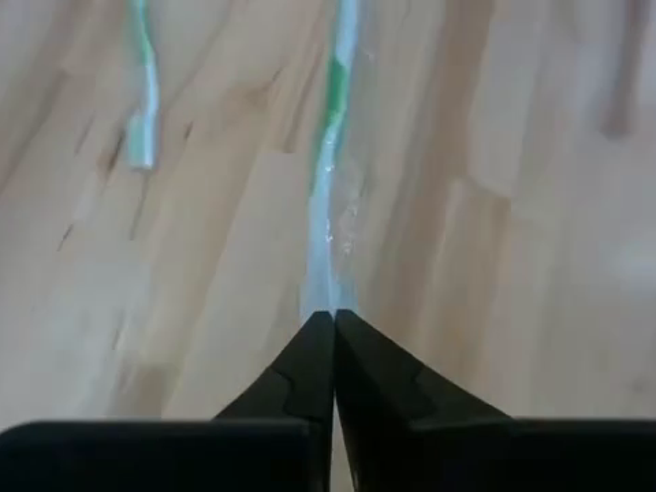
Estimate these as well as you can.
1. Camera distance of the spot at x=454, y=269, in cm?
Approx. 30.3 cm
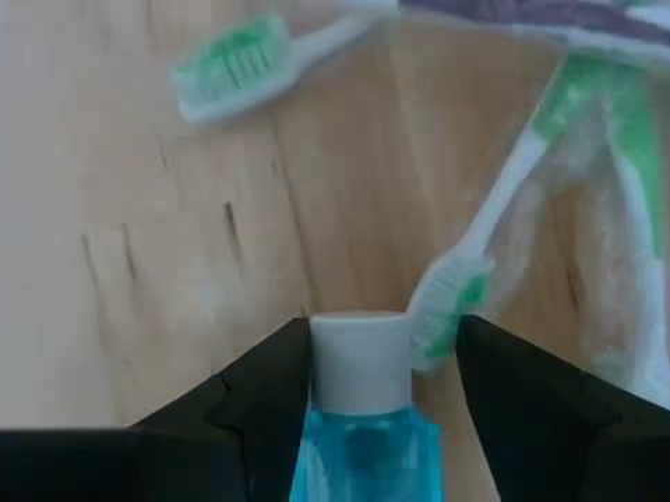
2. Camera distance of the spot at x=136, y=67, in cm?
Approx. 11.7 cm
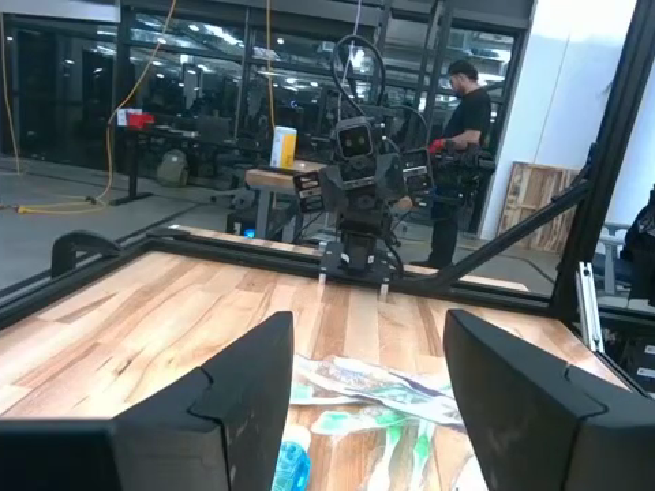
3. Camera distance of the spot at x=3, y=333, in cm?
Approx. 46.1 cm
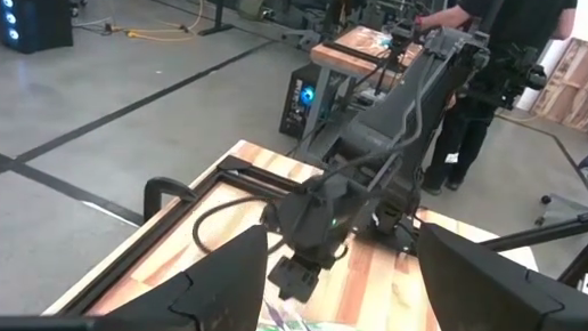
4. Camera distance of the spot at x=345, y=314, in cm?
Approx. 58.5 cm
